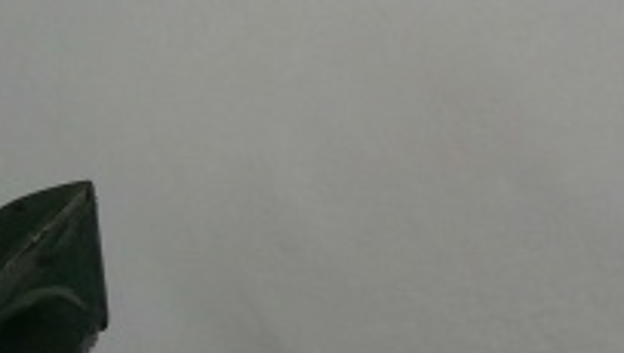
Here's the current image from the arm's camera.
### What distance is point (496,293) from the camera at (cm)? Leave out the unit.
20.3

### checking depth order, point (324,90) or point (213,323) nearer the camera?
point (213,323)

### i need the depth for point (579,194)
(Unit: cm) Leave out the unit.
22.2

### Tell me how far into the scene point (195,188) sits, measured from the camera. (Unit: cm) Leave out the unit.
22.0

